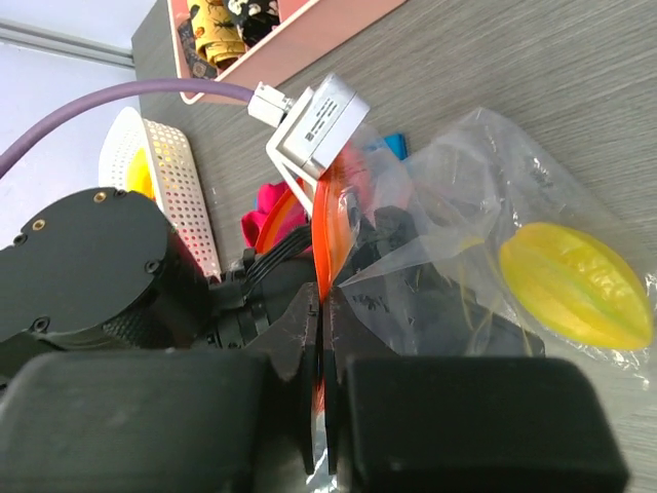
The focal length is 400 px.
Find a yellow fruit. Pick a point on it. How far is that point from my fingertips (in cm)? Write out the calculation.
Where the fingertips would meet: pixel (322, 294), depth ≈ 14.9 cm
Yellow fruit: pixel (569, 279), depth ≈ 25.3 cm
Forward = object depth − fingertip depth = 25.3 − 14.9 = 10.4 cm
Right of the fingertips ≈ 15.5 cm
Down from the fingertips ≈ 0.4 cm
Distance = √(forward² + right² + down²) = √(10.4² + 15.5² + 0.4²) = 18.7 cm
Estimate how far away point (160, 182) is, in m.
0.565
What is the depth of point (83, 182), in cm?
77.2
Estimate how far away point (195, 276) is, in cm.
15.5
